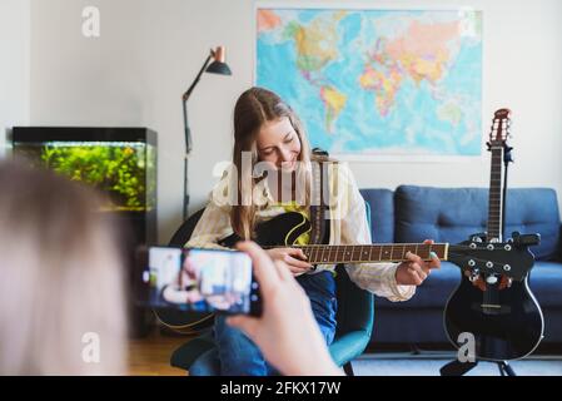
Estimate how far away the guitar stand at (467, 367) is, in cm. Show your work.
Opposite edges: (440, 369), (512, 369)
True size ≈ 29.4 cm
Size in the image = 512 − 440 = 72 px
Focal length ≈ 590 px
Depth = focal length × true size / size in the image = 590 × 29.4 / 72 = 240.9 cm
